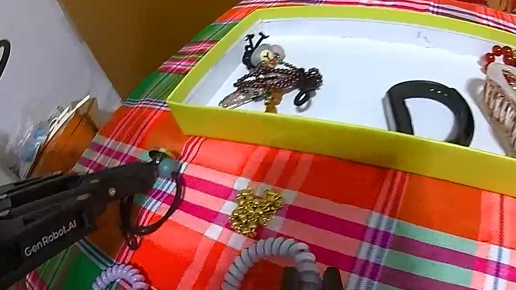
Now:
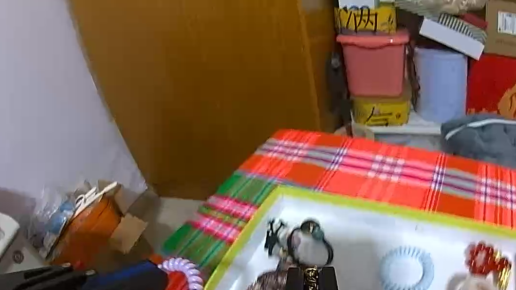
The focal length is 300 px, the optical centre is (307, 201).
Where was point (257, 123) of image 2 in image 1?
hidden
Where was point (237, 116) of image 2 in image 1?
[212, 7]
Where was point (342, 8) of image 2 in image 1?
out of view
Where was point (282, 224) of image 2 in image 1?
[263, 36]
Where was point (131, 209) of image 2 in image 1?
hidden
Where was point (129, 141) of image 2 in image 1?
[101, 60]
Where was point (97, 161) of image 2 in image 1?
[70, 86]
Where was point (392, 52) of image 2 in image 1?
out of view
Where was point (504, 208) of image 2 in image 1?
hidden
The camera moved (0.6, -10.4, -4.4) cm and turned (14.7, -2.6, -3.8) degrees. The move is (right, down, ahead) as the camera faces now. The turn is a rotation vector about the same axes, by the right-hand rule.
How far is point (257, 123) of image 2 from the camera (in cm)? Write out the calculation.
Match in image 1: hidden, so can't triangulate
Estimated depth: about 82.2 cm
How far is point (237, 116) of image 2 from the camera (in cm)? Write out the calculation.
Match in image 1: (212, 7)
Lens distortion: too large to triangulate
Estimated depth: about 81.8 cm
